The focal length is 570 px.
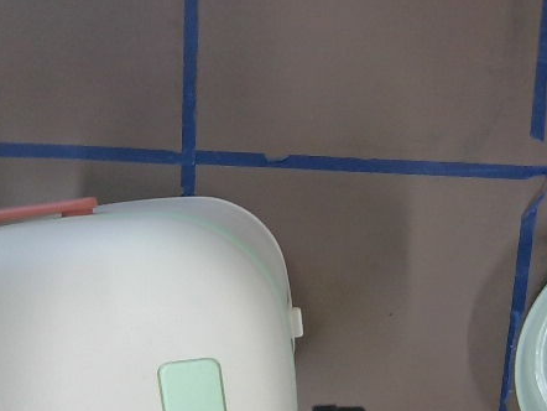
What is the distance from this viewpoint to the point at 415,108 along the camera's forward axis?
398mm

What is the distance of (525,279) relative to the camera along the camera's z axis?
1.333 ft

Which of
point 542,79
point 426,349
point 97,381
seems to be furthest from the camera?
point 426,349

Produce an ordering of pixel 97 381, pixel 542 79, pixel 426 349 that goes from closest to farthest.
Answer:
pixel 97 381 → pixel 542 79 → pixel 426 349

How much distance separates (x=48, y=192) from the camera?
42.2 centimetres

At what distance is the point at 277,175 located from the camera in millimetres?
409

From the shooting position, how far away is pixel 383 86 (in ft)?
1.305

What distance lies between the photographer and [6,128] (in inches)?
16.44

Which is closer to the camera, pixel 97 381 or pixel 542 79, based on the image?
pixel 97 381

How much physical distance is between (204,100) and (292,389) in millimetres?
224

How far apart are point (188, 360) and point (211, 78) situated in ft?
0.749

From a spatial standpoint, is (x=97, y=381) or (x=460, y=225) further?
(x=460, y=225)

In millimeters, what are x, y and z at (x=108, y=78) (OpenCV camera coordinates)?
(-115, -88, 409)

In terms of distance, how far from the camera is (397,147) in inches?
15.82

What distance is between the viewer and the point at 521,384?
1.283 ft

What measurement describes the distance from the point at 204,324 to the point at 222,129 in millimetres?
202

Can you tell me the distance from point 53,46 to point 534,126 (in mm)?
339

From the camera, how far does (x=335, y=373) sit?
0.423 m

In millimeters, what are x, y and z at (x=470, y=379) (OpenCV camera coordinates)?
(148, 130, 417)

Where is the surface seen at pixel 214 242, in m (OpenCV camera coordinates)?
(-0.025, 0.016, 0.249)

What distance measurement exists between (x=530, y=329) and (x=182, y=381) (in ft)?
0.874

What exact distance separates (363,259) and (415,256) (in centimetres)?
3.8

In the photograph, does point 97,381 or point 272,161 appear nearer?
point 97,381
